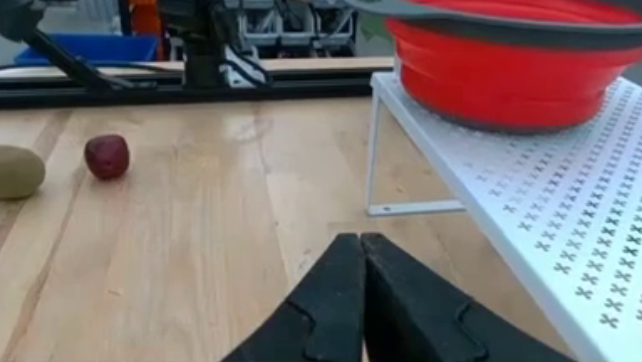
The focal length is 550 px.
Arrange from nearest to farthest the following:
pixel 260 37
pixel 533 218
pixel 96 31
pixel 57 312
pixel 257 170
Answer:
pixel 533 218 < pixel 57 312 < pixel 257 170 < pixel 260 37 < pixel 96 31

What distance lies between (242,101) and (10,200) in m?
0.336

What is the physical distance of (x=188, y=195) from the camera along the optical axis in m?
0.535

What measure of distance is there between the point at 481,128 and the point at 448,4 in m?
0.136

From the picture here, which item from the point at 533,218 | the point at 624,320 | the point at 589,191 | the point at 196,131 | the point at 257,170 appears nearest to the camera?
the point at 624,320

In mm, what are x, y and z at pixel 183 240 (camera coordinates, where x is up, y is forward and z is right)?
(-52, 472, -121)

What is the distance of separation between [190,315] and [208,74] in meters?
0.426

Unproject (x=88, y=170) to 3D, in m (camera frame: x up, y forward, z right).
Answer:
(0.012, 0.569, -0.250)

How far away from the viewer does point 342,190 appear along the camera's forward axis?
21.94 inches

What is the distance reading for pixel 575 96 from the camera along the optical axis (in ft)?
1.085

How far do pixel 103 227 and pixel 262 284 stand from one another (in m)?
0.164

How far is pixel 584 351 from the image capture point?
0.672 feet

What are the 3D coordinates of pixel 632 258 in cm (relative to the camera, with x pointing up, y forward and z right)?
(-3.5, 24.7, 14.0)

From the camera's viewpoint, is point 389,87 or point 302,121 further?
point 302,121

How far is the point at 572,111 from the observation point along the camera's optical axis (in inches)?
13.44

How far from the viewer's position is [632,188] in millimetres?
304

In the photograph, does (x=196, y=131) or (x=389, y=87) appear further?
(x=196, y=131)

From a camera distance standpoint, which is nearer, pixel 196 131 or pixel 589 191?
pixel 589 191

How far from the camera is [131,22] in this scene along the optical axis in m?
2.752

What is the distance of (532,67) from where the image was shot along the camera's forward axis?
308 millimetres

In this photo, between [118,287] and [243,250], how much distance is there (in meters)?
0.105

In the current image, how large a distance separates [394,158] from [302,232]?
18.0 centimetres

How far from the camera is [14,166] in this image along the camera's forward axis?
495mm
